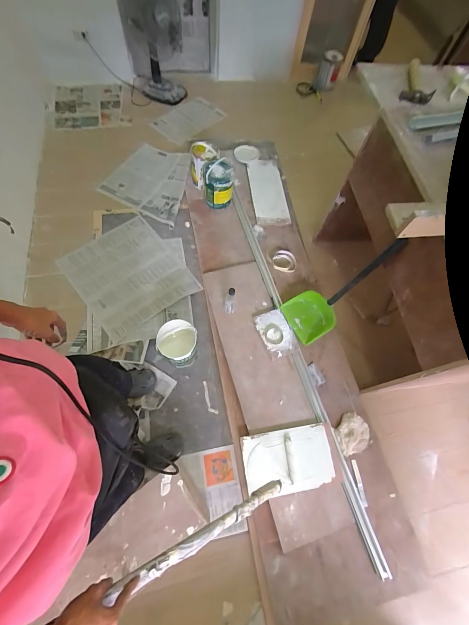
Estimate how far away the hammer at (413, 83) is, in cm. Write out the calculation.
Opposite edges: (416, 58), (403, 101)
True size across the line of sight ≈ 18.0 cm
Size in the image = √((416 - 403)² + (101 - 58)²) = 45 px
Focal length ≈ 280 px
Distance = focal length × true size / size in the image = 280 × 18.0 / 45 = 112.0 cm
